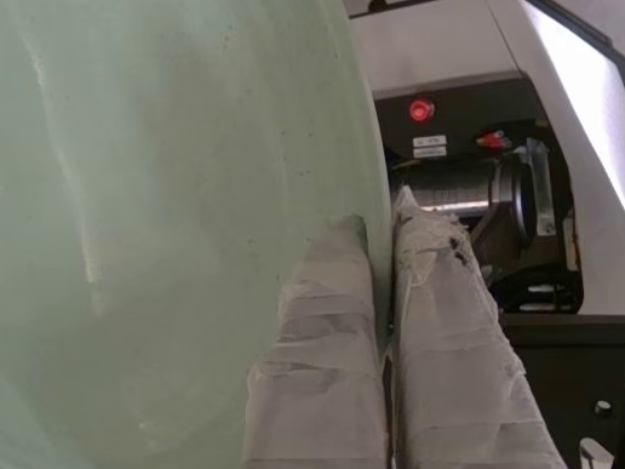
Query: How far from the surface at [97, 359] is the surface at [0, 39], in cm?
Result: ~8.5 cm.
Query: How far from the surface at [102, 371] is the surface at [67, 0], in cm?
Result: ~9.5 cm.
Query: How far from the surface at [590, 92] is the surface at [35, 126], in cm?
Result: ~75.0 cm.
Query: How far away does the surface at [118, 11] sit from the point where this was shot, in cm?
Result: ~17.4 cm.
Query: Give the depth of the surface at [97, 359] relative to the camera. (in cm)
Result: ~21.1 cm.
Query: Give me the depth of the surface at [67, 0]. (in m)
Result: ~0.180 m.
